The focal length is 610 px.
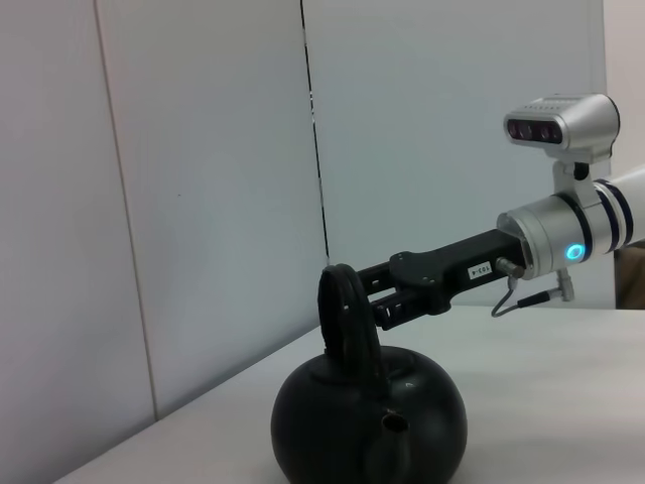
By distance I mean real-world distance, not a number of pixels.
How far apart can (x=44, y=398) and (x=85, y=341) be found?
0.058 meters

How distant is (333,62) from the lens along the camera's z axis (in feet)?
2.941

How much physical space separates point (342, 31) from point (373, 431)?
66.5cm

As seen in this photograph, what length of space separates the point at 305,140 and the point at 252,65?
0.151m

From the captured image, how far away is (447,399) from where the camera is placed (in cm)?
38.7

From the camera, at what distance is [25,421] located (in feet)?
1.626

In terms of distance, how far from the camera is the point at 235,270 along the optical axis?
2.417 feet

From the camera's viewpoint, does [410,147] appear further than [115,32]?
Yes

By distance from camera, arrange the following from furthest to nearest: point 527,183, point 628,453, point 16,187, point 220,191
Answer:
point 527,183 > point 220,191 > point 16,187 > point 628,453

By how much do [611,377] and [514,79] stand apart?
1.328ft

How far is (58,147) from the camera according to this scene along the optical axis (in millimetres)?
530

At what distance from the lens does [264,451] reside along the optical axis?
19.81 inches

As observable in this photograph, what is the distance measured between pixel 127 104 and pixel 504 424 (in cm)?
44.8

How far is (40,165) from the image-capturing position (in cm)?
51.3

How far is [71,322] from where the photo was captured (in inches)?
21.04

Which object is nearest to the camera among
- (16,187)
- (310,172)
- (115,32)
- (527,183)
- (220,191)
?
(16,187)

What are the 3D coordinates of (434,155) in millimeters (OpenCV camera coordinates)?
(167, -124, 859)

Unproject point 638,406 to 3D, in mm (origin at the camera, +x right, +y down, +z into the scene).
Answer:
(263, 132, 504)

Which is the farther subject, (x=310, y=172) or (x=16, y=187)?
(x=310, y=172)

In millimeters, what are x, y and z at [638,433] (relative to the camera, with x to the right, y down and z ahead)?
(240, 140, 460)

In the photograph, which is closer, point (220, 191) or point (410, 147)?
point (220, 191)

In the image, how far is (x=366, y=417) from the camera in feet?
1.208

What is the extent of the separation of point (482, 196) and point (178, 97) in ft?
1.399
